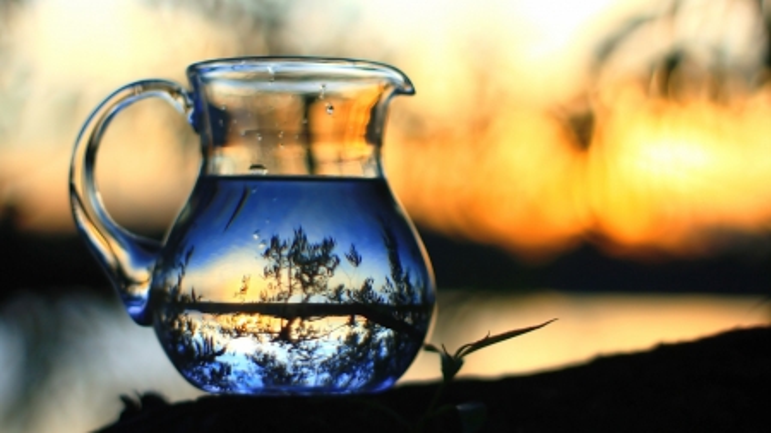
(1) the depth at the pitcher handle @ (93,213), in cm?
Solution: 94.3 centimeters.
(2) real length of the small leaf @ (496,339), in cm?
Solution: 5.1 centimeters.
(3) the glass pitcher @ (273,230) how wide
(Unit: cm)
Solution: 18.7 centimeters.
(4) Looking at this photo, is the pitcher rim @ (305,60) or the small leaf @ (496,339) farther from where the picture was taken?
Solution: The pitcher rim.
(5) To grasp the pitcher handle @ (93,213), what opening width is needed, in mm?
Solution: 60 millimeters.
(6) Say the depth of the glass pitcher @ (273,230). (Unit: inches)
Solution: 33.2 inches.
